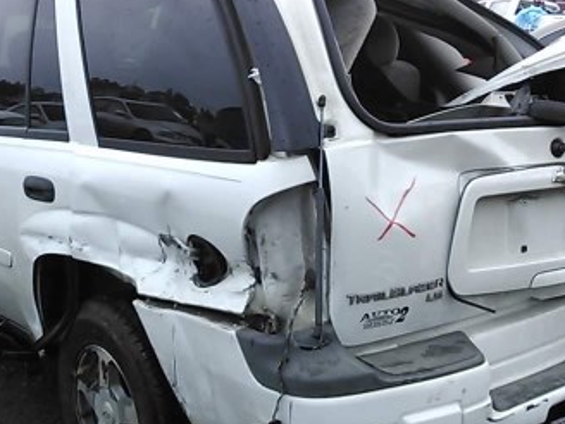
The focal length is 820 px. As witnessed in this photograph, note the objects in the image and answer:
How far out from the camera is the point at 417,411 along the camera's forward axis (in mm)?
2233

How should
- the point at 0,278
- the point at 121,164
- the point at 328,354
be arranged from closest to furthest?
the point at 328,354, the point at 121,164, the point at 0,278

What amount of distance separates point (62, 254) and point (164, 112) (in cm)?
67

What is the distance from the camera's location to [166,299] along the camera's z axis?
244 centimetres

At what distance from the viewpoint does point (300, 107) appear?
2.27m

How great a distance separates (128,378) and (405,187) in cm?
108

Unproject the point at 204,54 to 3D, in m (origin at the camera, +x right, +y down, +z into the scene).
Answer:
(-0.24, -0.48, 2.49)

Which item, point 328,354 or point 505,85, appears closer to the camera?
point 328,354

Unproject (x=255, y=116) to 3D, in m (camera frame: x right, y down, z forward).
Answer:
(-0.08, -0.27, 2.30)

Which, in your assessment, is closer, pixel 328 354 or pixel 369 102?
pixel 328 354

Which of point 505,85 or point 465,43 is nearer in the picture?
point 505,85

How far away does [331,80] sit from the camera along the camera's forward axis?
2.34m

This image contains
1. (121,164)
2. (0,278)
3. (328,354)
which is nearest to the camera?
(328,354)

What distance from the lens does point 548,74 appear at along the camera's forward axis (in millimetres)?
2951

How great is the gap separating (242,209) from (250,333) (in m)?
0.34

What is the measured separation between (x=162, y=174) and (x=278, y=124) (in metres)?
0.44

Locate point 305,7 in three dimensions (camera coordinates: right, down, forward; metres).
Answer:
(0.07, -0.60, 2.42)

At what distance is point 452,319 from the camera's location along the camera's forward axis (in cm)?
249

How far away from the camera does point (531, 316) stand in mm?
2702

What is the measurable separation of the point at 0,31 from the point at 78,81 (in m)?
0.77

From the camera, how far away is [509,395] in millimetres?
2527

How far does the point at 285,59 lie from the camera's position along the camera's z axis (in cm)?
232

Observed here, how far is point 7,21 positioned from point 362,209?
1977mm
